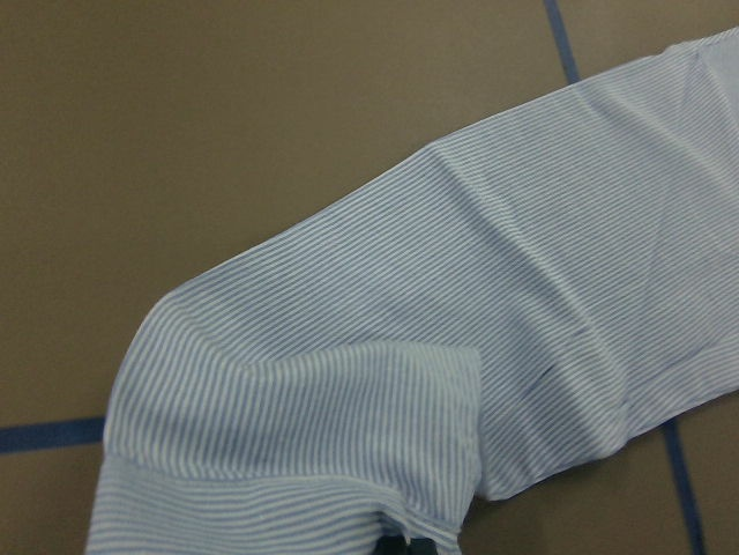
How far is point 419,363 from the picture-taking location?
232 millimetres

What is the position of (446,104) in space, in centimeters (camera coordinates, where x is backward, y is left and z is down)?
(-31.1, -4.4, -10.2)

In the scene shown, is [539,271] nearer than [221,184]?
No

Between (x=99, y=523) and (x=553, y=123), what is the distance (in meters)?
0.305

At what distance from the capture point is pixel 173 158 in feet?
0.855

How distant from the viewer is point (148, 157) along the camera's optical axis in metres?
0.258

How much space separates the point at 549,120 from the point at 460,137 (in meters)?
0.063

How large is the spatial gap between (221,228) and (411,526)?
15.5 cm

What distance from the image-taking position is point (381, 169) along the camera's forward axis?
0.287m

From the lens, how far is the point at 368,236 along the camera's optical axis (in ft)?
0.882

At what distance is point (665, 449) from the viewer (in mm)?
271

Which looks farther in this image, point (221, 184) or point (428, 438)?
point (221, 184)

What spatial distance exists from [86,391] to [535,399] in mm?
203

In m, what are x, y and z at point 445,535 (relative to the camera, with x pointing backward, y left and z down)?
(-0.189, -0.026, 0.090)

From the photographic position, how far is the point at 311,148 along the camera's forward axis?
28.1cm

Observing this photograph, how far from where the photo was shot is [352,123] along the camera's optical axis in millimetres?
292

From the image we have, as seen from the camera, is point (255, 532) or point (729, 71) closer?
point (255, 532)

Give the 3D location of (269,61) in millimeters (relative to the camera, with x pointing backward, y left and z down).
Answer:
(-292, 55, -119)

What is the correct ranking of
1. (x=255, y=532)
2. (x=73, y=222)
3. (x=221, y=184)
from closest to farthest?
(x=255, y=532), (x=73, y=222), (x=221, y=184)

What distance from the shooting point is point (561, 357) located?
0.901ft

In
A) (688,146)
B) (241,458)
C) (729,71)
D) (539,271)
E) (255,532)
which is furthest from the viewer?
(729,71)

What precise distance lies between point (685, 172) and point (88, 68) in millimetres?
346

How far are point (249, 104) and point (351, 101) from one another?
55 millimetres
